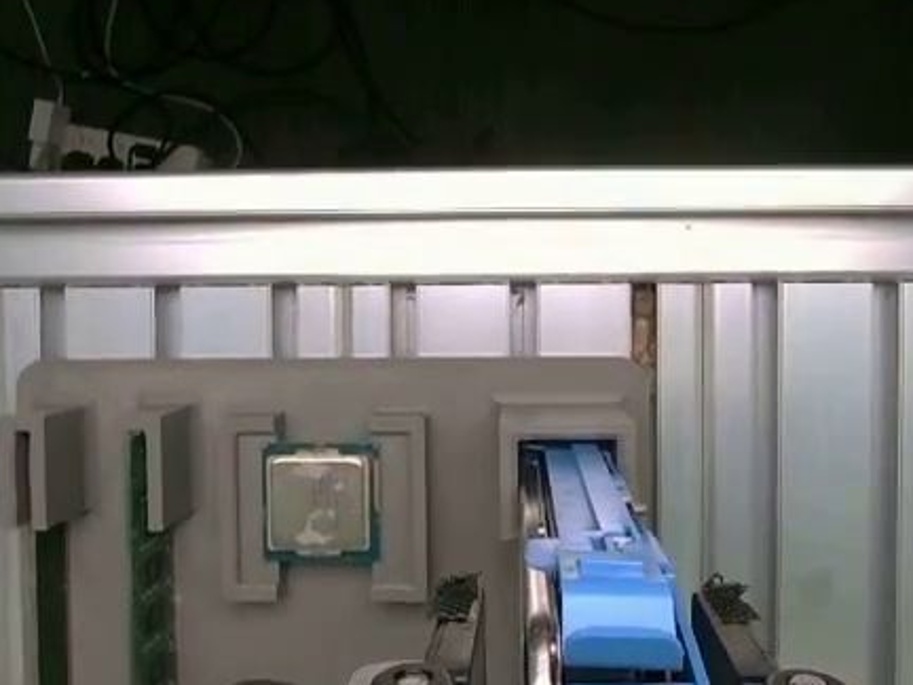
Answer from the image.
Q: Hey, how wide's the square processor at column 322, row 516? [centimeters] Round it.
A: 3cm
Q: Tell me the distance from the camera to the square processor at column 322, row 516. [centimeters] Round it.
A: 26cm
